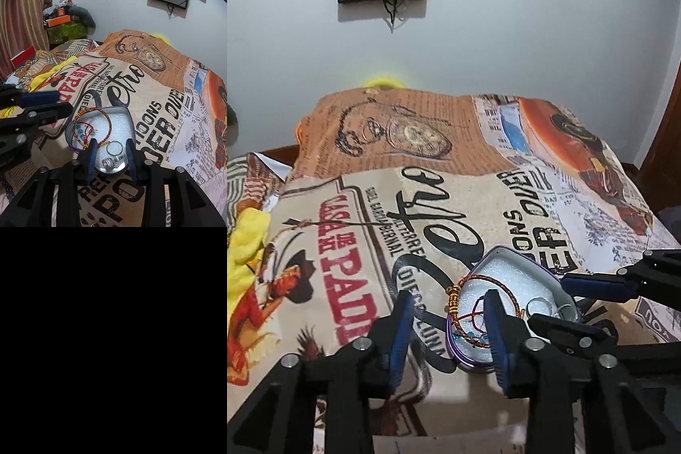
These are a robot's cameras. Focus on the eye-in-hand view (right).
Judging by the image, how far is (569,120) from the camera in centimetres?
61.9

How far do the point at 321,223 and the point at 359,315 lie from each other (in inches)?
4.86

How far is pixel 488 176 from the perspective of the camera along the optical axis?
1.215 ft

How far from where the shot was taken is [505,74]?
45.29 inches

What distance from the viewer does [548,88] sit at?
48.73 inches

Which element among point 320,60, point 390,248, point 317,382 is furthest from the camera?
point 320,60

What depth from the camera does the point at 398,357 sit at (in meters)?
0.082

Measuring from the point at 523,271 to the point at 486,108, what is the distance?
1.872ft

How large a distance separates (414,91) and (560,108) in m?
0.436

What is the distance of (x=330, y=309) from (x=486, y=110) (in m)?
0.629

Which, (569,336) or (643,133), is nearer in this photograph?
(569,336)

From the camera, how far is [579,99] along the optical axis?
1.309 metres

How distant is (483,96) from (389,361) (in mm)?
744

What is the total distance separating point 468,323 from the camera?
6.61 inches

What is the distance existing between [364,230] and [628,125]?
2102 millimetres

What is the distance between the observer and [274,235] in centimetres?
23.1

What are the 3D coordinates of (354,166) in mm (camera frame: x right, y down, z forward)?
(-151, -94, 352)

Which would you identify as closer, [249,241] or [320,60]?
[249,241]

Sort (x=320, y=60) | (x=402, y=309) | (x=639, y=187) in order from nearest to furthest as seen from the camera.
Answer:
(x=402, y=309)
(x=320, y=60)
(x=639, y=187)

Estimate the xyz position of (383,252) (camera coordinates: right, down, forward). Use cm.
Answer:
(-6.4, 2.3, 21.7)

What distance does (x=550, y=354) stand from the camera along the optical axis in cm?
7.1

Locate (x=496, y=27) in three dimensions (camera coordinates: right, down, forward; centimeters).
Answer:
(21.8, -101.3, 94.2)

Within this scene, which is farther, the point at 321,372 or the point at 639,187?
the point at 639,187
